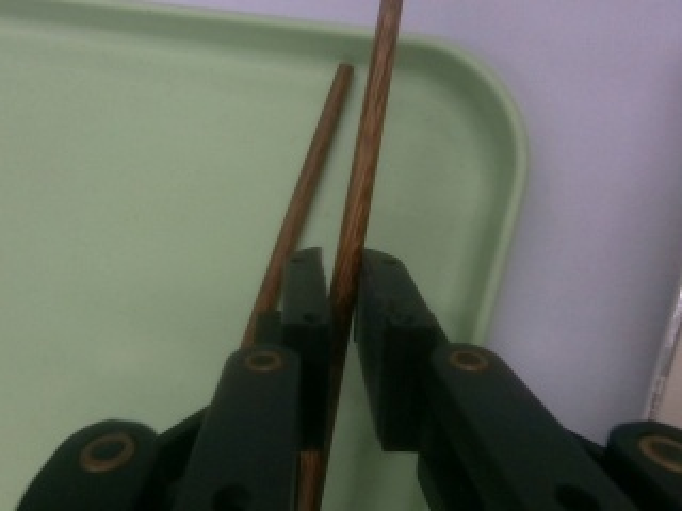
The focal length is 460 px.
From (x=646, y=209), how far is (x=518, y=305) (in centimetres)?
3.8

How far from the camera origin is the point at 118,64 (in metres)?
0.15

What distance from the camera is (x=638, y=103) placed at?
0.408 ft

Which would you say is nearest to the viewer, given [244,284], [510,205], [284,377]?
[284,377]

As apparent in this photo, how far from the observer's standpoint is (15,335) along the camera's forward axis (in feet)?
0.51

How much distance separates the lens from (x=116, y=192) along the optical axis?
0.15 meters

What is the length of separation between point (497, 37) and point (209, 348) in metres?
0.12

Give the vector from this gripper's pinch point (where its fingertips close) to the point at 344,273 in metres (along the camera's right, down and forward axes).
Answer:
(0.002, -0.003, -0.018)

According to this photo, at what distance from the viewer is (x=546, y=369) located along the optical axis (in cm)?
12.4

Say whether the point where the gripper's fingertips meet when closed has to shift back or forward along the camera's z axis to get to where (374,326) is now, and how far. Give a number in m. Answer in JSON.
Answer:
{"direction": "back", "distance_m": 0.033}

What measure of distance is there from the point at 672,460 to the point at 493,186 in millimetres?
80

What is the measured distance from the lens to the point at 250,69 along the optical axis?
0.471 ft

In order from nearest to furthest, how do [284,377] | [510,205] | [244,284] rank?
[284,377] → [510,205] → [244,284]

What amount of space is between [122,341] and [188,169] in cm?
6.1

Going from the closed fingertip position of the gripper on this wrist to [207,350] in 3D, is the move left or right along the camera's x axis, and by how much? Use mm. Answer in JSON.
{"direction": "left", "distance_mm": 39}

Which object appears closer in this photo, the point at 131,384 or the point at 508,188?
the point at 508,188

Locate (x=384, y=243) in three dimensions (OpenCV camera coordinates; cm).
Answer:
(1.2, -0.3, 13.1)

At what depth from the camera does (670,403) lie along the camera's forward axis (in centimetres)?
11.7

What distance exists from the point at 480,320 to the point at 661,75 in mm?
77

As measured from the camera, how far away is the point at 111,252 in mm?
149

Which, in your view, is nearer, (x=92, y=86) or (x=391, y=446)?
(x=391, y=446)

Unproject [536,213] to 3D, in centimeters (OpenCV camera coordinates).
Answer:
(5.1, -1.1, 12.7)

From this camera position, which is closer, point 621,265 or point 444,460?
point 444,460

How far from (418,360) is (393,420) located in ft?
0.04

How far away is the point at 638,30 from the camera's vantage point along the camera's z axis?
12.6 centimetres

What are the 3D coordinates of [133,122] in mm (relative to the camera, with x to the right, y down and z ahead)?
(-71, -45, 151)

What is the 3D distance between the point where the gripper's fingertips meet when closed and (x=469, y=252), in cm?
3.8
